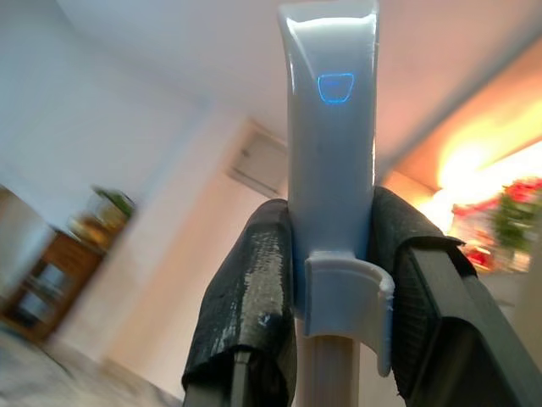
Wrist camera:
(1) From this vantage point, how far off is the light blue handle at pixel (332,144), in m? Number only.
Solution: 0.079
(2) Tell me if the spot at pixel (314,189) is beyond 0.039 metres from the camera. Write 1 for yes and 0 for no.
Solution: 1
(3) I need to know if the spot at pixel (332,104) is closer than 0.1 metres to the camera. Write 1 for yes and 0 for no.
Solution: 1
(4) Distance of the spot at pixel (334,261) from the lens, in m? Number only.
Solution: 0.074
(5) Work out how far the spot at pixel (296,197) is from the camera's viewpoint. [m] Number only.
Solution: 0.082
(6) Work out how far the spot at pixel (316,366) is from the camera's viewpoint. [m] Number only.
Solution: 0.089
